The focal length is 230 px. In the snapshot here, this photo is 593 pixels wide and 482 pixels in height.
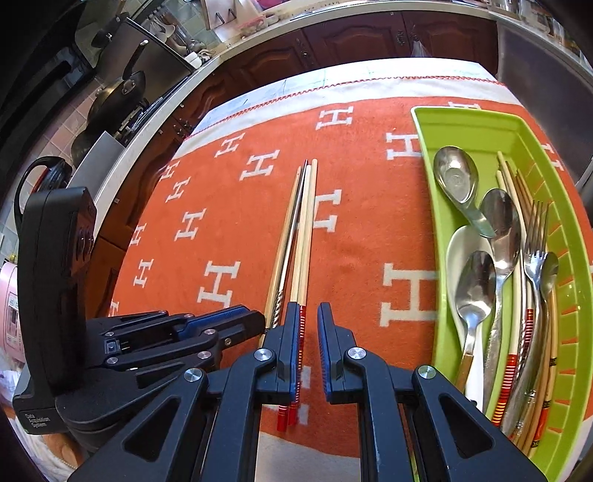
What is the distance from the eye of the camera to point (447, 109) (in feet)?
0.454

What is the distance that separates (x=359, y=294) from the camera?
15.5 centimetres

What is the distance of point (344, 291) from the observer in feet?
0.524

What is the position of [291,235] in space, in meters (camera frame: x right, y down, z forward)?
(-0.012, -0.016, 0.193)

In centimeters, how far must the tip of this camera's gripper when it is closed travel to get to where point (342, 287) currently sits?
4.2

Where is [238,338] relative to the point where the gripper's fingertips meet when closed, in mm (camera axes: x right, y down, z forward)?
(-44, 17, 5)

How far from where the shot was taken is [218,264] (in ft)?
0.712

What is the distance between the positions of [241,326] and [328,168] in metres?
0.164

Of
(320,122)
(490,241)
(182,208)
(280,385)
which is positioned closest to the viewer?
(280,385)

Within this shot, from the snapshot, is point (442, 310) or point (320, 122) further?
point (320, 122)

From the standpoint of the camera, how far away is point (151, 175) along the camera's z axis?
1.539 feet

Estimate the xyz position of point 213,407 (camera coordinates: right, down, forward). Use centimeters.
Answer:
(-3.2, 5.3, 6.0)

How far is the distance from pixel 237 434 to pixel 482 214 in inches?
6.59

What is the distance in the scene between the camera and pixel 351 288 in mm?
159

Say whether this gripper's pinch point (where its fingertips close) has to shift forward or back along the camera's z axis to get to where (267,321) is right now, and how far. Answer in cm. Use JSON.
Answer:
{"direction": "forward", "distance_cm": 3.7}

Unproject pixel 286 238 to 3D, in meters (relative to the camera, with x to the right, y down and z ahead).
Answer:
(-0.017, -0.013, 0.195)

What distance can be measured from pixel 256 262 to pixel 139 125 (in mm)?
664

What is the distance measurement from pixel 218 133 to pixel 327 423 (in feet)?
1.486

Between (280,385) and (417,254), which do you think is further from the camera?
(417,254)

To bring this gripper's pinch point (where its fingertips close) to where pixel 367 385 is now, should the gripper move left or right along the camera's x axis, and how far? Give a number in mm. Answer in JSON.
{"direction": "right", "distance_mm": 19}

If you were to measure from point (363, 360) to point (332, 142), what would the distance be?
0.735ft

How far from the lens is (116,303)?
285mm

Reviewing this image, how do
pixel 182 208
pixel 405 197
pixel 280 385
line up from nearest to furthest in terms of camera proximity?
1. pixel 280 385
2. pixel 405 197
3. pixel 182 208

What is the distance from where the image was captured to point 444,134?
159 mm

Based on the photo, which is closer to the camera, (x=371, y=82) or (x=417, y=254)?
(x=417, y=254)

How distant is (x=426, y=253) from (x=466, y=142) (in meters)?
0.122

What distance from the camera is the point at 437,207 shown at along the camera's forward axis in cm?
10.9
